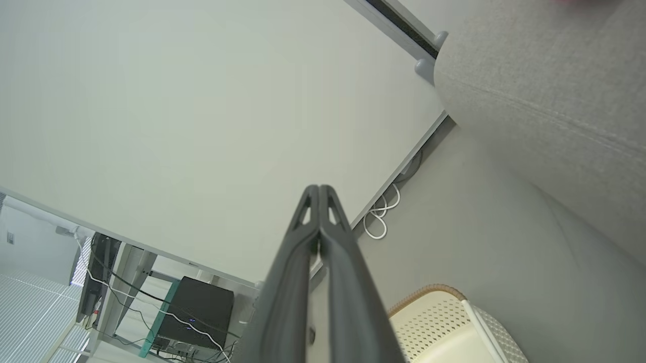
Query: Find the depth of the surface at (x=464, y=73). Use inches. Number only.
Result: 12.4
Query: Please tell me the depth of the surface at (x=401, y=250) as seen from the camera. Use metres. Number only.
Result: 0.736
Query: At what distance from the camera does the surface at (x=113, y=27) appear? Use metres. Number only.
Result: 0.550
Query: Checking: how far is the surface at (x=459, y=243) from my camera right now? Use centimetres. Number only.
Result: 58.7
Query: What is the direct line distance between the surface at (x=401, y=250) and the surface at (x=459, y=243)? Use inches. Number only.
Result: 7.2
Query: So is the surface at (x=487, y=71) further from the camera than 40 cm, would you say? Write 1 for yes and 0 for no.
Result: 0
